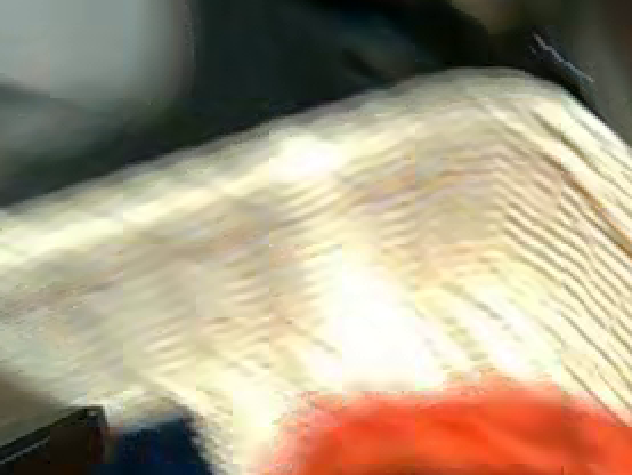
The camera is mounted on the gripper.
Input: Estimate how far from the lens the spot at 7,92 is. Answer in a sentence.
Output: The depth is 23.7 cm.
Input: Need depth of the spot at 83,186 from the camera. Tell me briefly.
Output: 26.4 cm or so.
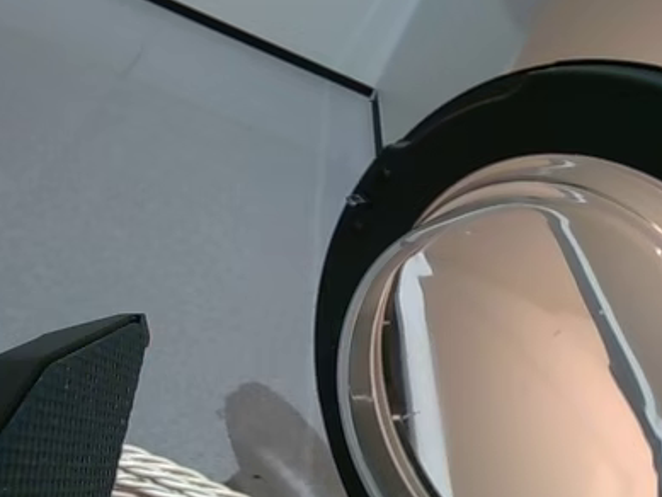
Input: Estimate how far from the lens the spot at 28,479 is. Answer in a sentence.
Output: The depth is 7.7 cm.
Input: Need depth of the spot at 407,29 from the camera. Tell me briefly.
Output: 161.4 cm or so.
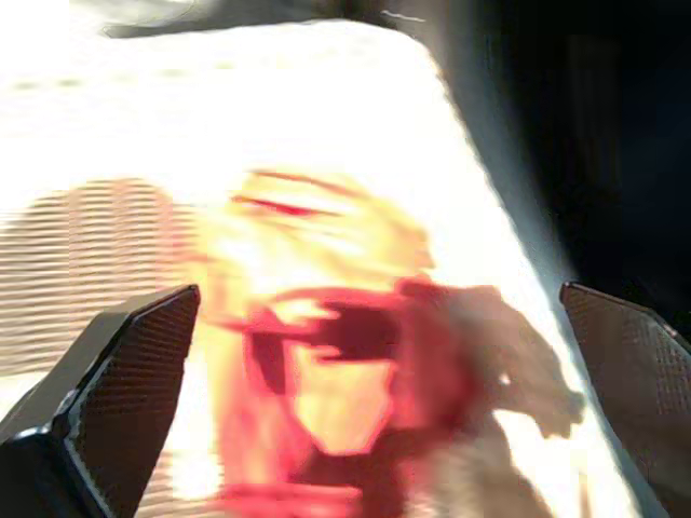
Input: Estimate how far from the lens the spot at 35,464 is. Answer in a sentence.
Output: The depth is 5.2 cm.
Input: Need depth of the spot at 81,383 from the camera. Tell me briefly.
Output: 5.9 cm or so.
